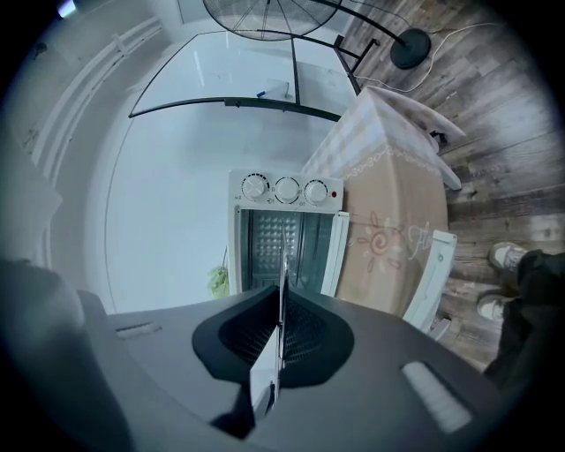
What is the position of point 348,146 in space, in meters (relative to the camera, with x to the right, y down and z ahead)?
(0.164, -0.185, 0.279)

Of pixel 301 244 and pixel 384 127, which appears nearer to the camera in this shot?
pixel 384 127

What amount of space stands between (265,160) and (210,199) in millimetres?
384

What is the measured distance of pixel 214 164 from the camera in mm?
685

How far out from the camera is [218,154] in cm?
68.9

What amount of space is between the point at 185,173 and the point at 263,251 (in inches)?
25.16

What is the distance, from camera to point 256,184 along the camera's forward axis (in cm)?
23.2

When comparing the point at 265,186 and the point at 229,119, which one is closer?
the point at 265,186

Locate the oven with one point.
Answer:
(287, 234)

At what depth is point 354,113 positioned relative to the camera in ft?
0.778

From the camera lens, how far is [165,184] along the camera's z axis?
24.78 inches

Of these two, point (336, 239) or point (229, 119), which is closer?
point (336, 239)

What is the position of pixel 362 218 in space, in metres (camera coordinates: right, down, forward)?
(0.164, -0.009, 0.244)

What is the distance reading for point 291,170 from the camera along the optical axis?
0.757 metres

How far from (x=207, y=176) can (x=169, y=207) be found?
293 millimetres

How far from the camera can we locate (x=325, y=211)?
281 mm

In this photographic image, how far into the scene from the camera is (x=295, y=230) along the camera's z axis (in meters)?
0.521

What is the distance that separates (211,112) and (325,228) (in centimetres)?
101.7
